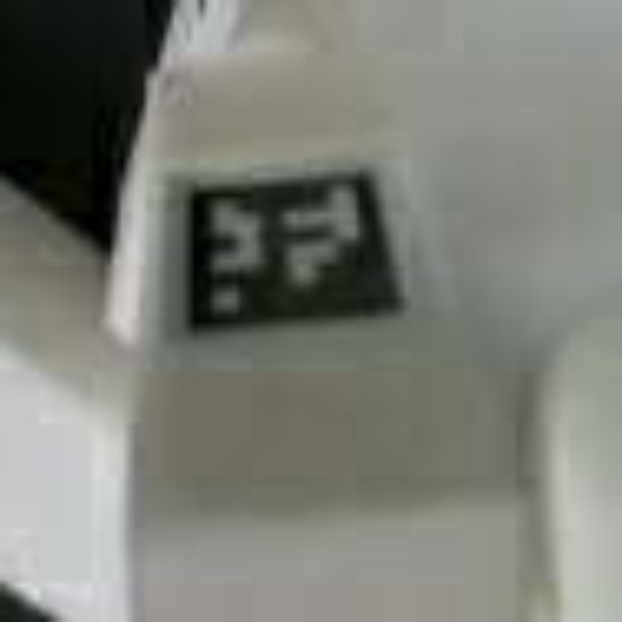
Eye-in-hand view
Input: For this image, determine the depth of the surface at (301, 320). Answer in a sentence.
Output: The estimated depth of the surface at (301, 320) from the camera is 9.8 cm.
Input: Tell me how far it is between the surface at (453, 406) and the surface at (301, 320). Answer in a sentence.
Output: The real-world distance between the surface at (453, 406) and the surface at (301, 320) is approximately 1.6 cm.
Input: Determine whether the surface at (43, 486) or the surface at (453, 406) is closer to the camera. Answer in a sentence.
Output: For the surface at (43, 486) versus the surface at (453, 406), closer to the camera is the surface at (453, 406).
